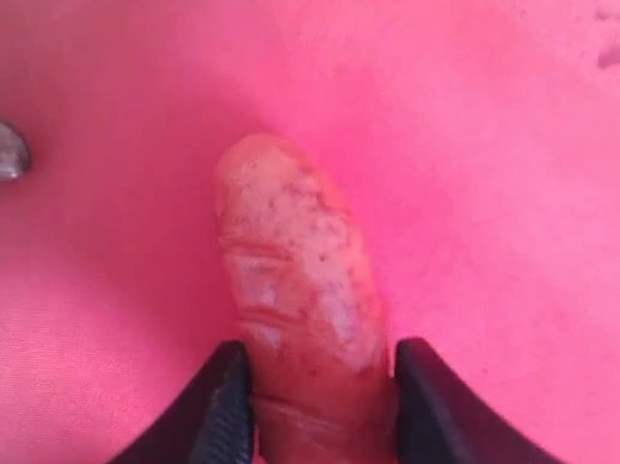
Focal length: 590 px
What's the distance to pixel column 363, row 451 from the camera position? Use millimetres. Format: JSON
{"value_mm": 105}

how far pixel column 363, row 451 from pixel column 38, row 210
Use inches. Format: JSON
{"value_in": 3.4}

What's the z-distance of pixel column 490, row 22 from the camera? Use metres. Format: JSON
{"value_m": 0.119}

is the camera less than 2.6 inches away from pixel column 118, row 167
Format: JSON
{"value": false}

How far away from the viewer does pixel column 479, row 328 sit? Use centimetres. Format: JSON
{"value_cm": 12.8}

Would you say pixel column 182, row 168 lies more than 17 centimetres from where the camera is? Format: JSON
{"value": false}

